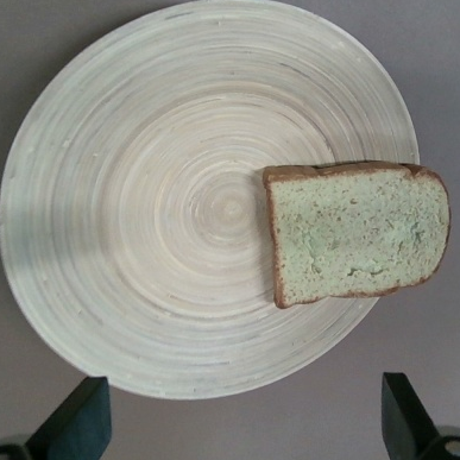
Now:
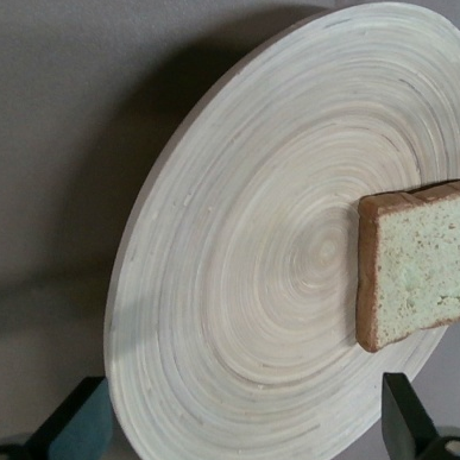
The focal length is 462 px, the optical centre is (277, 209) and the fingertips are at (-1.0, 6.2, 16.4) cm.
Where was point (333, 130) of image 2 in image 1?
[219, 104]
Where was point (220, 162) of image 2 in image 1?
[95, 118]
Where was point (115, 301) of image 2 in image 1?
[0, 204]
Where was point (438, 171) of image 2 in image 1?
[352, 151]
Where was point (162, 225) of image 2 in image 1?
[42, 158]
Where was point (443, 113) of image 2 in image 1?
[343, 96]
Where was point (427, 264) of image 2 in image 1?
[329, 234]
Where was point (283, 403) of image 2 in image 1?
[191, 333]
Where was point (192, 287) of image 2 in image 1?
[88, 213]
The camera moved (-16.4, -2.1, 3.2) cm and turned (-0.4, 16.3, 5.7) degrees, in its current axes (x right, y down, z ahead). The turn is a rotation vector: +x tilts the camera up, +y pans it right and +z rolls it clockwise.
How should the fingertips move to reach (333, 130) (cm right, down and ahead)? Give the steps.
Match in image 1: (219, 104)
Lens distortion: small
Without the rotation = (219, 104) rotated by (0.4, -16.3, -5.7) degrees = (65, 105)
Disparity in x = 65 - 333 = -268 px
Pixels from centre = 65 - 277 = -212 px
Depth = (focal length × move right - pixels from centre × move ahead) / disparity = (462 × (-16.4) - (-212) × 3.2) / (-268) = (-7576.8 - (-678.4)) / (-268) = -6898.4 / (-268) = 25.7 cm
Right of the camera = (x - centre x) × depth / focal length = (333 - 277) × 25.7 / 462 = 3.1 cm
Down from the camera = (y - centre y) × depth / focal length = (130 - 209) × 25.7 / 462 = -4.4 cm
From the fingertips = (right, down, depth) - fingertips = (3.1, -4.4, 25.7) - (-1.0, 6.2, 16.4) = (4.1, -10.6, 9.3) cm
Between the fingers? no
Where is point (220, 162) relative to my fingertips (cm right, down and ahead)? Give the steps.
Match in image 1: (95, 118)
Lens distortion: small
Without the rotation = (95, 118) rotated by (0.4, -16.3, -5.7) degrees = (-92, 127)
Disparity in x = -92 - 220 = -312 px
Pixels from centre = -92 - 277 = -369 px
Depth = (focal length × move right - pixels from centre × move ahead) / disparity = (462 × (-16.4) - (-369) × 3.2) / (-312) = (-7576.8 - (-1180.8)) / (-312) = -6396 / (-312) = 20.5 cm
Right of the camera = (x - centre x) × depth / focal length = (220 - 277) × 20.5 / 462 = -2.5 cm
Down from the camera = (y - centre y) × depth / focal length = (162 - 209) × 20.5 / 462 = -2.1 cm
From the fingertips = (right, down, depth) - fingertips = (-2.5, -2.1, 20.5) - (-1.0, 6.2, 16.4) = (-1.5, -8.3, 4.1) cm
Between the fingers? no
